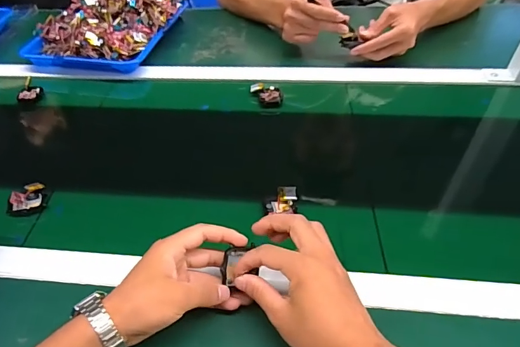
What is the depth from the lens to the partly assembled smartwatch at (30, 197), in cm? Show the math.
Opposite edges: (7, 199), (47, 199)
Physical size parallel to the image plane ≈ 5.1 cm
Apparent size = 47 − 7 = 40 px
Focal length ≈ 410 px
Distance = focal length × physical size ÷ apparent size = 410 × 5.1 ÷ 40 = 52.3 cm
